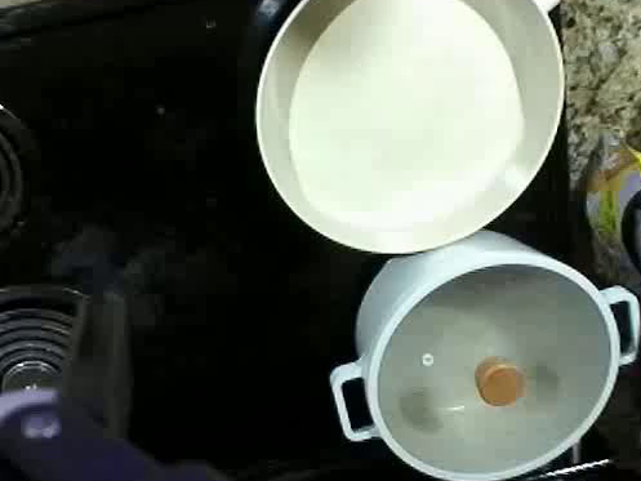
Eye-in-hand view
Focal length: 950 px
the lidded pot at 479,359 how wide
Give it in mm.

About 259 millimetres, judging by the image.

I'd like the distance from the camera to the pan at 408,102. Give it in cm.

That's 95.2 centimetres.

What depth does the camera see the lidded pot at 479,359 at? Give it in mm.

Depth: 1010 millimetres.

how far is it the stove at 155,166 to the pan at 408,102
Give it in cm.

roughly 26.4 centimetres

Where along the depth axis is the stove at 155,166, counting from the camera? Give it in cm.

Somewhere near 91.1 centimetres.

